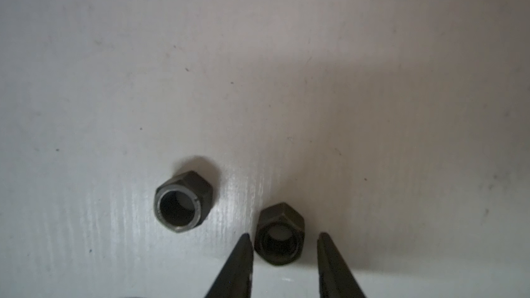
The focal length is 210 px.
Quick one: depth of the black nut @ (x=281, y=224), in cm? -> Depth: 9.0 cm.
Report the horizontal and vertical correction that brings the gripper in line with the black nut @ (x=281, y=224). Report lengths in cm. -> Shift 0.1 cm left and 1.3 cm up.
